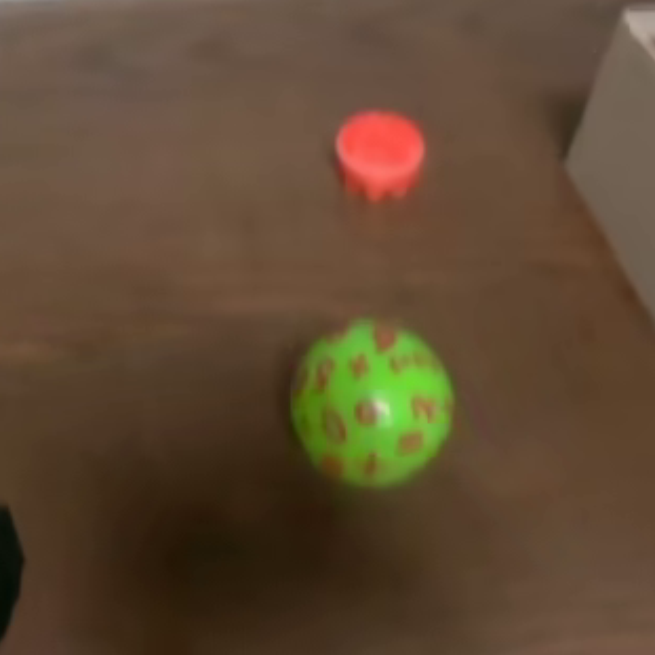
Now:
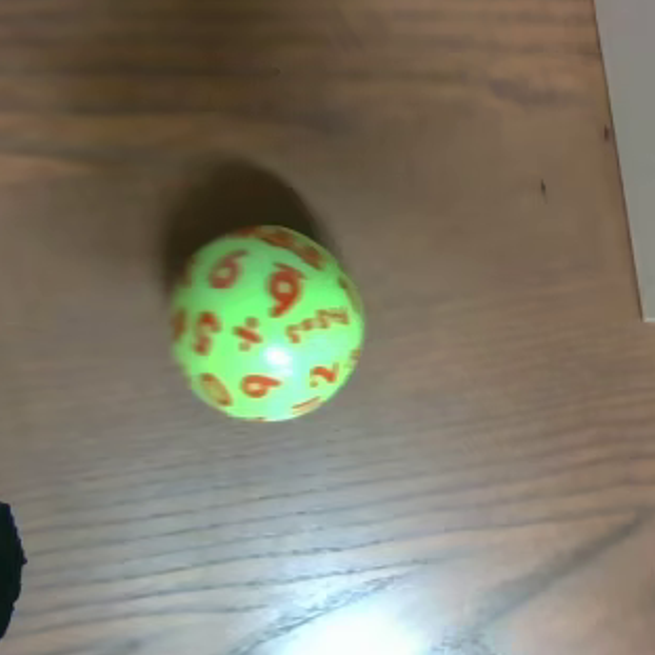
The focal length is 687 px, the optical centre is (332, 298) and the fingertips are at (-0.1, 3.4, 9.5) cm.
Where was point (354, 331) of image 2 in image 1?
[445, 382]
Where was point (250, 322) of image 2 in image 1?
[360, 358]
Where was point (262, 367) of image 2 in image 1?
[371, 394]
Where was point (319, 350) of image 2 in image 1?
[416, 384]
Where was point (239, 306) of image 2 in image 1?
[349, 349]
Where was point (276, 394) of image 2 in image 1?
[384, 424]
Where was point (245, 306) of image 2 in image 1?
[354, 348]
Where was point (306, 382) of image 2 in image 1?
[408, 412]
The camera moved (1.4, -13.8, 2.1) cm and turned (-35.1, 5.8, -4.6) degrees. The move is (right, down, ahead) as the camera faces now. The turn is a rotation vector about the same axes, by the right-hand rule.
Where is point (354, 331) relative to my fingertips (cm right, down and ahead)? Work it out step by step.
In image 1: (445, 382)
Lens distortion: small
Without the rotation = (445, 382) rotated by (35.1, -5.8, 4.6) degrees = (392, -60)
Shift in y = -60 - 331 = -391 px
Pixels from centre = -60 - 298 = -358 px
Depth = (focal length * move down - pixels from centre * move ahead) / shift = (687 * (-13.8) - (-358) * 2.1) / (-391) = (-9480.6 - (-751.8)) / (-391) = -8728.8 / (-391) = 22.3 cm
Right of the camera = (x - centre x) * depth / focal length = (354 - 332) * 22.3 / 687 = 0.7 cm
Down from the camera = (y - centre y) * depth / focal length = (331 - 298) * 22.3 / 687 = 1.1 cm
Offset = (right, down, depth) - fingertips = (0.7, 1.1, 22.3) - (-0.1, 3.4, 9.5) = (0.8, -2.3, 12.8) cm
If I closed now, would that point be between the fingertips? no
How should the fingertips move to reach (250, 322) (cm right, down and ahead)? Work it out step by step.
In image 1: (360, 358)
Lens distortion: small
Without the rotation = (360, 358) rotated by (35.1, -5.8, 4.6) degrees = (301, -101)
Shift in y = -101 - 322 = -423 px
Pixels from centre = -101 - 298 = -399 px
Depth = (focal length * move down - pixels from centre * move ahead) / shift = (687 * (-13.8) - (-399) * 2.1) / (-423) = (-9480.6 - (-837.9)) / (-423) = -8642.7 / (-423) = 20.4 cm
Right of the camera = (x - centre x) * depth / focal length = (250 - 332) * 20.4 / 687 = -2.4 cm
Down from the camera = (y - centre y) * depth / focal length = (322 - 298) * 20.4 / 687 = 0.7 cm
Offset = (right, down, depth) - fingertips = (-2.4, 0.7, 20.4) - (-0.1, 3.4, 9.5) = (-2.3, -2.7, 10.9) cm
If I closed now, would that point be between the fingertips? no
